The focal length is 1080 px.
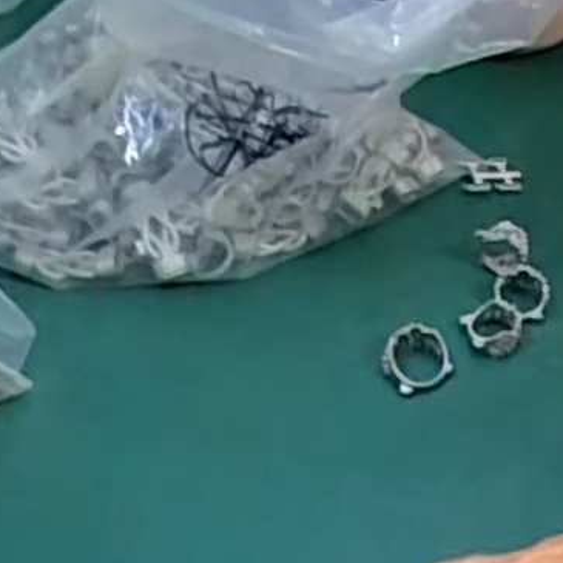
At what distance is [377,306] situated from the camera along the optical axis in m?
0.446

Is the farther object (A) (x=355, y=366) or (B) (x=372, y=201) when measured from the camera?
(B) (x=372, y=201)

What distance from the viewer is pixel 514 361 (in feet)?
1.394

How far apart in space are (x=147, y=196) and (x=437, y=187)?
0.134 m

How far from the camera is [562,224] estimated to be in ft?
1.571

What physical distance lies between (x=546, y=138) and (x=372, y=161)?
0.314 feet

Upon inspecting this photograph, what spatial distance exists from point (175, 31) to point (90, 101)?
0.273 ft

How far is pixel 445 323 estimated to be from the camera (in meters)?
0.446

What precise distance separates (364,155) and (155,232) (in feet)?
0.336

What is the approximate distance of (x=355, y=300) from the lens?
17.59 inches

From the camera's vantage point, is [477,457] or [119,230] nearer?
[477,457]

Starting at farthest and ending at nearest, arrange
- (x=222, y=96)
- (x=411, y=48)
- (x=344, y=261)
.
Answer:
(x=344, y=261)
(x=222, y=96)
(x=411, y=48)

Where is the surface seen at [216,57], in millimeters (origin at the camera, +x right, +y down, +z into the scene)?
(-24, -84, 401)

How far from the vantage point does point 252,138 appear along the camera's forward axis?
16.15 inches

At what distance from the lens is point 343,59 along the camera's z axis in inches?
14.90

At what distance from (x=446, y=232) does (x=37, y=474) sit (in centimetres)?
20.5

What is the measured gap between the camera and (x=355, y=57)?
37.7 cm

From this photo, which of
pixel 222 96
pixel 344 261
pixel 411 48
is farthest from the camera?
pixel 344 261

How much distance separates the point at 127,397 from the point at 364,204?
0.140 m

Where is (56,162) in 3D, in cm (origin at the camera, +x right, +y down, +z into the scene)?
(-9.7, -5.1, 46.9)

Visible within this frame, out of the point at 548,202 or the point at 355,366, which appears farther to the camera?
the point at 548,202

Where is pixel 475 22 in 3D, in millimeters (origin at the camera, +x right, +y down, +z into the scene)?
(70, -93, 378)

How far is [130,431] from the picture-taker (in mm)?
406
